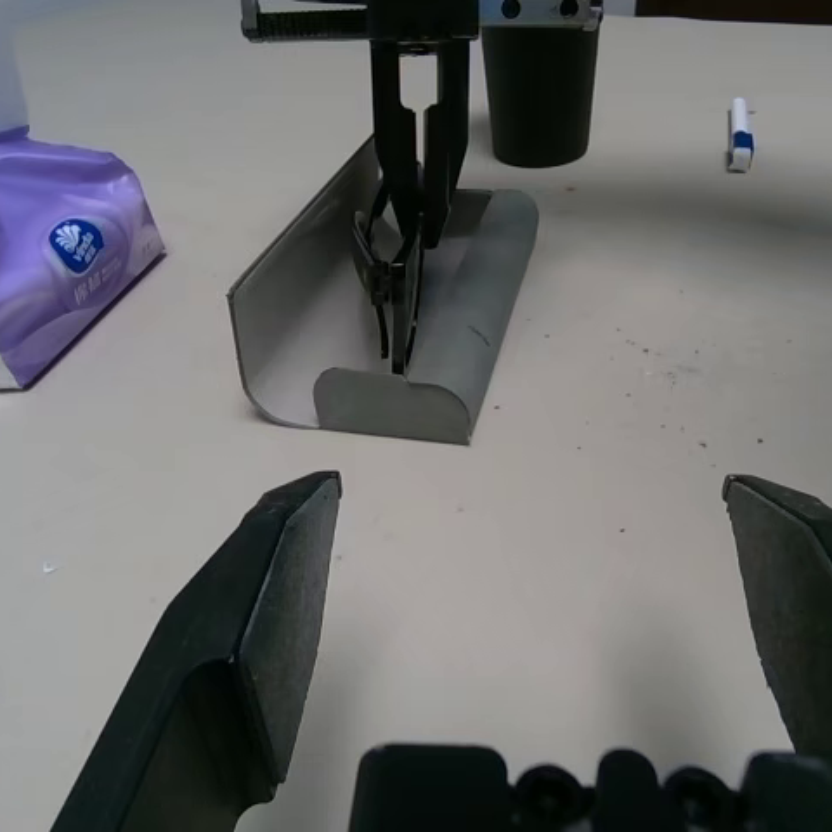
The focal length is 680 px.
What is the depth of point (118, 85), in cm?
62.9
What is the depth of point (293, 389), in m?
0.253
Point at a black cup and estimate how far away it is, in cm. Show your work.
Location: (539, 96)
Edge pixels: (489, 97), (591, 97)
Apparent size = 591 - 489 = 102 px
Actual size ≈ 5.8 cm
Depth = focal length * actual size / apparent size = 680 * 5.8 / 102 = 38.7 cm
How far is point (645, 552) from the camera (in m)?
0.190
